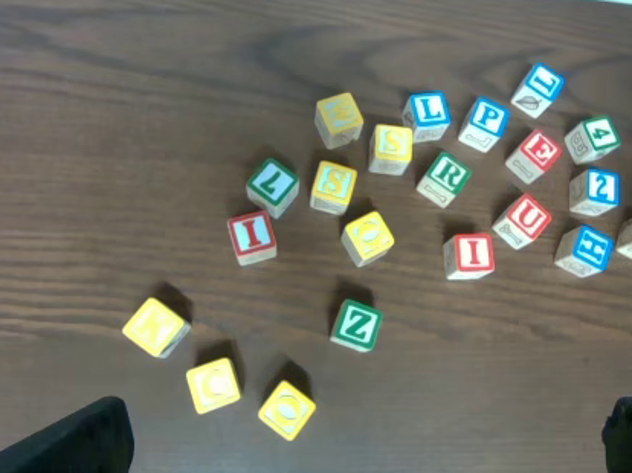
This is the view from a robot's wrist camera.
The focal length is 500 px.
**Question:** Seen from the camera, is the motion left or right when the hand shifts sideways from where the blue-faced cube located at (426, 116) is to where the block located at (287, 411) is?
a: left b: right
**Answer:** a

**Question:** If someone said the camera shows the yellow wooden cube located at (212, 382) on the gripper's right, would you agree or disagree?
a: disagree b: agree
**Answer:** a

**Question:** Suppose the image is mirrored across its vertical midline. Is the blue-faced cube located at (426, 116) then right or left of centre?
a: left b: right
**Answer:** a

